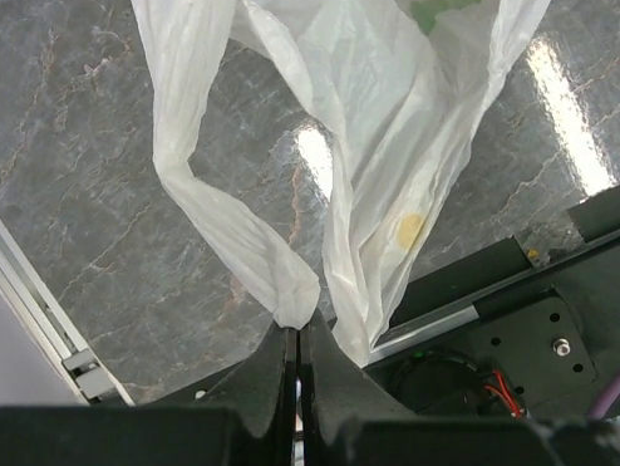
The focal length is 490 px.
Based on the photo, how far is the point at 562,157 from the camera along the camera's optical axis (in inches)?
11.86

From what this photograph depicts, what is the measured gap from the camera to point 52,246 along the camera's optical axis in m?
0.362

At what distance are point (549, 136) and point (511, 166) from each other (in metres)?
0.027

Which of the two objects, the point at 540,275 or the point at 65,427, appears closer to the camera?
the point at 65,427

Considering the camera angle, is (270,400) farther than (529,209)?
No

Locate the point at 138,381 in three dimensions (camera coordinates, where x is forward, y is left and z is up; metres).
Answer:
(0.380, 0.135, -0.116)

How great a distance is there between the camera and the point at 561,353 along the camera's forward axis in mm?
322

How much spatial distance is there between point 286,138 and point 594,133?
18.6cm

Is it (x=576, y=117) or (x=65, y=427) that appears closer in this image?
(x=65, y=427)

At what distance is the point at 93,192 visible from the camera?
0.347 m

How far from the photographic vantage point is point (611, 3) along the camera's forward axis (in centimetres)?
27.9

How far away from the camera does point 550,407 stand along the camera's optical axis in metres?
0.330

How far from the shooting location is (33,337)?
417mm

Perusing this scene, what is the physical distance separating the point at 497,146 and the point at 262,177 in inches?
5.88

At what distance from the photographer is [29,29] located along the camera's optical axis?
326 mm

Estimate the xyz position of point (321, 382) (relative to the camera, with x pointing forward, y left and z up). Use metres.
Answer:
(0.089, -0.002, -0.027)

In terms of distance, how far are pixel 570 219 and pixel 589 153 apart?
0.043 m

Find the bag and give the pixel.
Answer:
(374, 138)
